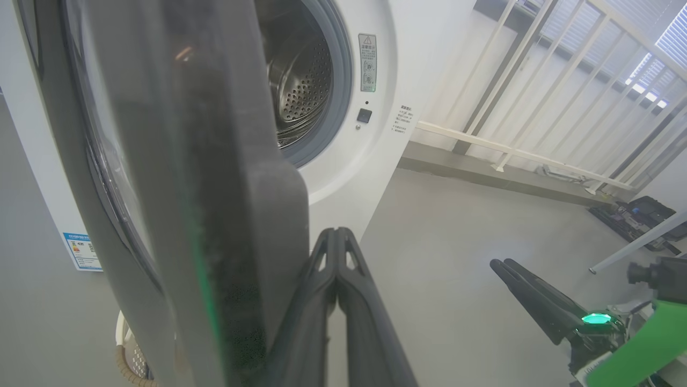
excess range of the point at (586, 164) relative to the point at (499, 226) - 1.8 ft
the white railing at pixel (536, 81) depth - 4.3 ft
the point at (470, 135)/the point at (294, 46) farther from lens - the point at (470, 135)
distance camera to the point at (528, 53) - 4.1 ft
